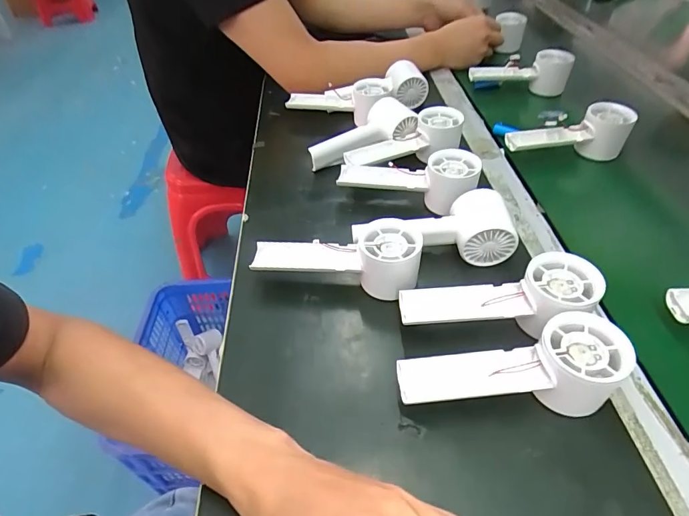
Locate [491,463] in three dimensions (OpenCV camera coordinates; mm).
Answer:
(104, 144, 297)

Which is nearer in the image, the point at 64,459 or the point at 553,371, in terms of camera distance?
the point at 553,371

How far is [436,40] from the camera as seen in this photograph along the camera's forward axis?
0.750 meters

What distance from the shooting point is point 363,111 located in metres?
0.624

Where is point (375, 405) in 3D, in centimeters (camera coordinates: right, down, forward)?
(2.4, 11.4, 32.7)

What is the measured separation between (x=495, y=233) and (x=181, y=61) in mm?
581

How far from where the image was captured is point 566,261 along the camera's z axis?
1.158 feet

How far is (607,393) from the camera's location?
30.2 centimetres

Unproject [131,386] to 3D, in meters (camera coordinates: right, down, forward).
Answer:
(-0.149, 0.090, 0.296)

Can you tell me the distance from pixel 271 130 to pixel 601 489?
2.030ft

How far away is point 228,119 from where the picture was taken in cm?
72.5

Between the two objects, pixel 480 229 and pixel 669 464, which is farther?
pixel 480 229

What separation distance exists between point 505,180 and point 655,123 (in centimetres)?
85.1

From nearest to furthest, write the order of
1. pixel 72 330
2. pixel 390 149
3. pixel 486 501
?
pixel 486 501 < pixel 72 330 < pixel 390 149

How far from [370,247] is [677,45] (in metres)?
1.582

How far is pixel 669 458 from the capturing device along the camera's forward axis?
29.2 centimetres

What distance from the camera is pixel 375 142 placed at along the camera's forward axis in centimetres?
54.1

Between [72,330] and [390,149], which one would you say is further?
[390,149]

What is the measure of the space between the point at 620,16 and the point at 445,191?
1.116 metres

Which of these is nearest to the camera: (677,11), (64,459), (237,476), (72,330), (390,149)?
(237,476)

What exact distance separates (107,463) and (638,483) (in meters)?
0.811

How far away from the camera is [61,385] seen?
31.7cm

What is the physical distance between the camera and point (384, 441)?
312 mm
